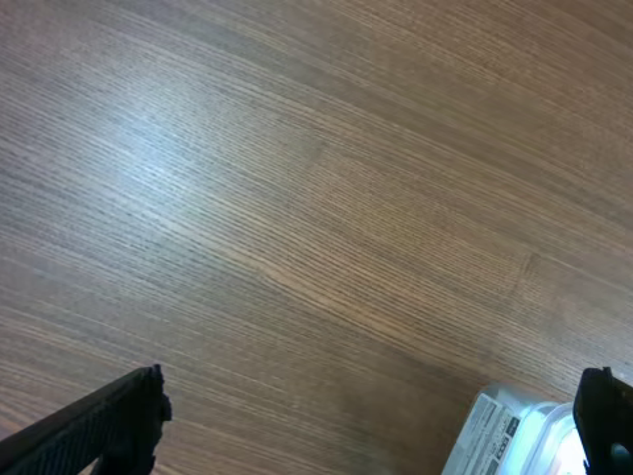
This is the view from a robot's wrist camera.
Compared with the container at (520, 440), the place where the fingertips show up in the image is higher.
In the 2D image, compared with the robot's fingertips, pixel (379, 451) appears lower.
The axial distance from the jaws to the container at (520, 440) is 75mm.
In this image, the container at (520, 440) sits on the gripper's right.
